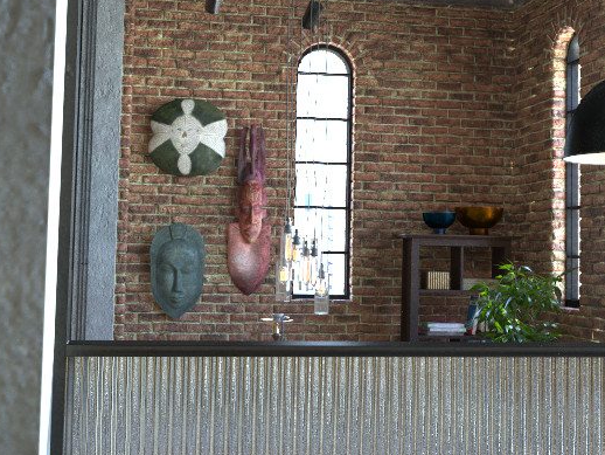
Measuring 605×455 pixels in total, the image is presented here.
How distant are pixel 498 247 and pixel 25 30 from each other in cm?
642

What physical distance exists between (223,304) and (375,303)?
3.43 ft

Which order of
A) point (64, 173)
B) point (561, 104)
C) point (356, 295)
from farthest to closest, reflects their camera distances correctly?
point (356, 295), point (561, 104), point (64, 173)

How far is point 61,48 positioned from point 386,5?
6.49m

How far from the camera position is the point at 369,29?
281 inches

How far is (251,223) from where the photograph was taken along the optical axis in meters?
6.79

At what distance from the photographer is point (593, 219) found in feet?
19.7

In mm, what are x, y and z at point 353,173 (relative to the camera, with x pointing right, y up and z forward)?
(351, 373, 7111)

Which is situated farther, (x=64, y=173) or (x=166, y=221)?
(x=166, y=221)

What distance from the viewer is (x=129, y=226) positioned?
6.81 metres

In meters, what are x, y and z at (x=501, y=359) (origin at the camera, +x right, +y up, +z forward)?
(0.20, -0.13, 1.01)

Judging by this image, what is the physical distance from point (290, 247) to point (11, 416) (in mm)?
4535

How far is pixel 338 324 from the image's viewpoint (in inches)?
278

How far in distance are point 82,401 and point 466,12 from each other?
668cm

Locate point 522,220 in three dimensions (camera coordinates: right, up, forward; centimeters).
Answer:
(151, 5, 707)

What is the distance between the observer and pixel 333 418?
38.7 inches

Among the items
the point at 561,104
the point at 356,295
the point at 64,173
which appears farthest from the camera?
the point at 356,295

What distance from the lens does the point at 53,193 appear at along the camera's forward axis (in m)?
0.84

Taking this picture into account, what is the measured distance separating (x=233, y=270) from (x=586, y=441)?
5.92m

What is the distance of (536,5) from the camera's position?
6.89 m

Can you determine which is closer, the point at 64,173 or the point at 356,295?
the point at 64,173

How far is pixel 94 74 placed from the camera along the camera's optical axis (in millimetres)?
5298

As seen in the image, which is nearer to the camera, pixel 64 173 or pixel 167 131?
pixel 64 173
